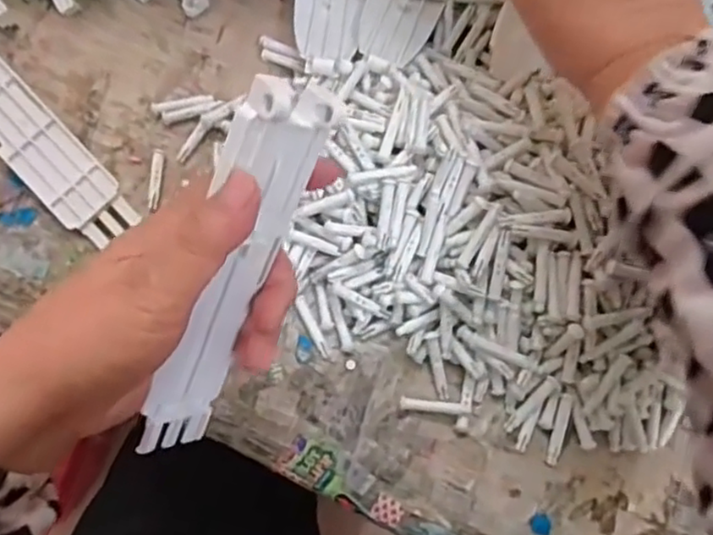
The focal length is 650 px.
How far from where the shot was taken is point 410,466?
35.2 cm

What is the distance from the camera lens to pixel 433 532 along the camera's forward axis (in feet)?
1.131

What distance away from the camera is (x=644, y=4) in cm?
26.3

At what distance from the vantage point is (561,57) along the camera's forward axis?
0.948 feet

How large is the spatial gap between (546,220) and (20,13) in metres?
0.373

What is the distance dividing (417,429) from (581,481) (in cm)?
9.5

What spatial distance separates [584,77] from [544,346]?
0.501 ft

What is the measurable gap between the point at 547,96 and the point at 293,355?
216mm

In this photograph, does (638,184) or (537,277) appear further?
(537,277)

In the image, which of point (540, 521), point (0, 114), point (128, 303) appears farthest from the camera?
point (0, 114)

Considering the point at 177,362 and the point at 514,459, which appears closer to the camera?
the point at 177,362

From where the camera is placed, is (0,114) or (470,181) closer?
(470,181)

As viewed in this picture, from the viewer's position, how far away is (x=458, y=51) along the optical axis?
434 millimetres

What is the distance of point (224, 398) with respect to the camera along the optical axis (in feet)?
1.188

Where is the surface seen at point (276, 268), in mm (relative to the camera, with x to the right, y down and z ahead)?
(-35, 1, 285)

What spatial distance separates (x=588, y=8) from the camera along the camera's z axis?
0.275 meters

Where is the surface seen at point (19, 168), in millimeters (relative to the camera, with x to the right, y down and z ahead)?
(-203, -60, 397)

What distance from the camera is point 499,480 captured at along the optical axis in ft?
1.157

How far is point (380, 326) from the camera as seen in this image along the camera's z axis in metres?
0.375

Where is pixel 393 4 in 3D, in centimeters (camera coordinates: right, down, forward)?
(2.5, -17.7, 43.6)

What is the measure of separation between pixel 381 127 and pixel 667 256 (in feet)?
0.598

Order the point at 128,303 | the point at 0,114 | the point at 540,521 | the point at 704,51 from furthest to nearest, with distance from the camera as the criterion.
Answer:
the point at 0,114, the point at 540,521, the point at 704,51, the point at 128,303

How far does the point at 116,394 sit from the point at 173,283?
5.2cm
